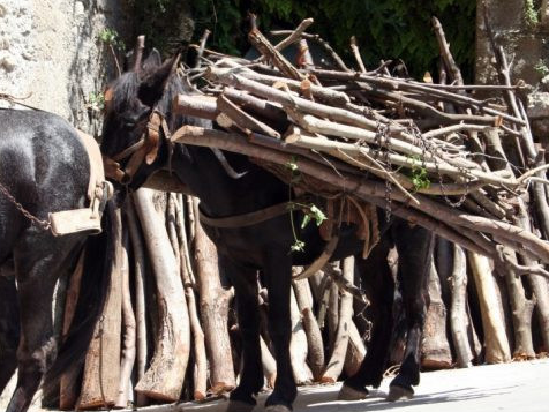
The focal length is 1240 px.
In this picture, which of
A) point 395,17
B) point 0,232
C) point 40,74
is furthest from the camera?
point 395,17

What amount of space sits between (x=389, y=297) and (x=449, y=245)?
155 centimetres

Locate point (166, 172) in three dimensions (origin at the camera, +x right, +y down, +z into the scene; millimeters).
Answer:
(-642, -199, 7378)

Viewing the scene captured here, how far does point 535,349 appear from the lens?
9628 mm

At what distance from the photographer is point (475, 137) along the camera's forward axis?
8.73 metres

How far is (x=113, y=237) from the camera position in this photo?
21.6 ft

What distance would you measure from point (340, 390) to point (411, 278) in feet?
2.78

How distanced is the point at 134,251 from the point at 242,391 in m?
1.76

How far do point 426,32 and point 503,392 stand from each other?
429 cm

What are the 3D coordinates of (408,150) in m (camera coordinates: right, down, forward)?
(0.76, -0.31, 6.99)

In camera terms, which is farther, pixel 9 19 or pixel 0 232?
pixel 9 19

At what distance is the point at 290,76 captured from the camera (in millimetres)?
7191

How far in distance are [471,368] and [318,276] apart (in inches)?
51.8

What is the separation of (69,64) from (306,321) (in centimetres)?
253

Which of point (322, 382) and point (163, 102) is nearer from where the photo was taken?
point (163, 102)

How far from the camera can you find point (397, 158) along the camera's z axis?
22.8 ft

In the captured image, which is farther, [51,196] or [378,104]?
[378,104]

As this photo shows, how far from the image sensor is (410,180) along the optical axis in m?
7.03

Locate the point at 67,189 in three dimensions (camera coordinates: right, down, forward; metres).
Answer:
(-1.00, -0.08, 5.99)

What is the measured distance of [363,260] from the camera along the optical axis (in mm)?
8032

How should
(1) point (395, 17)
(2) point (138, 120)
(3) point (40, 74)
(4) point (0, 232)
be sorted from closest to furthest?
(4) point (0, 232)
(2) point (138, 120)
(3) point (40, 74)
(1) point (395, 17)

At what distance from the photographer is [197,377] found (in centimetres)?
842

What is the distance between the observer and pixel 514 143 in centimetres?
1024
